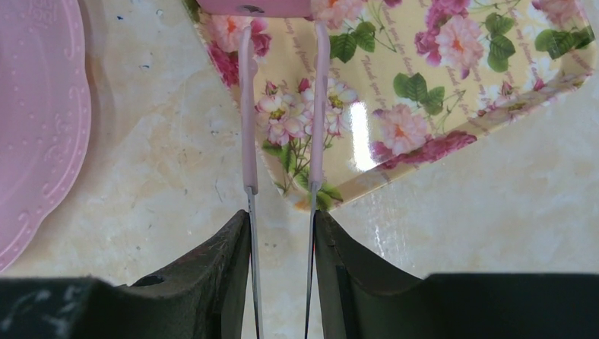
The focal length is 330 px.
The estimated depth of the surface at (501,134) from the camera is 220 mm.
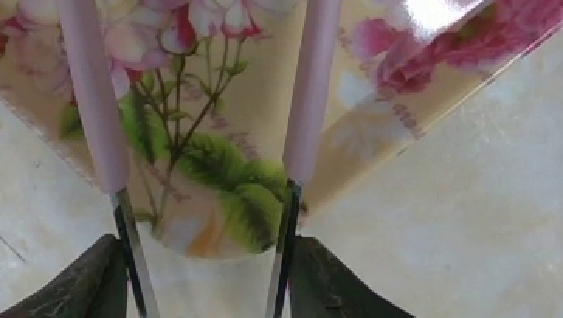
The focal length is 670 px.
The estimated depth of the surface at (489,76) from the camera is 150 mm.
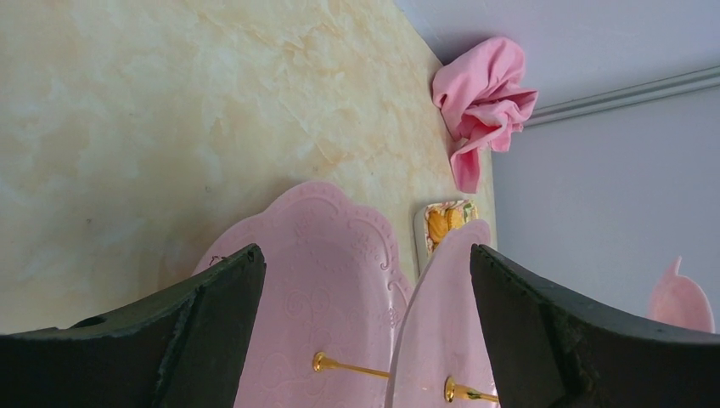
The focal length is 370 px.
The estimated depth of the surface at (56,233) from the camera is 154 mm.
